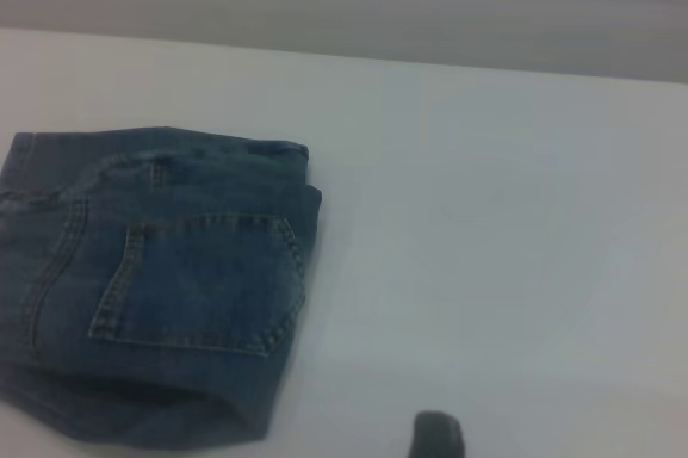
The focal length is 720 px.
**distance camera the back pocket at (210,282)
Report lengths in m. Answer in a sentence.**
The back pocket at (210,282) has a depth from the camera of 0.50 m.

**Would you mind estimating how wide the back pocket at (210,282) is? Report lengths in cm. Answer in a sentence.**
The physical width of the back pocket at (210,282) comes out to 13 cm.

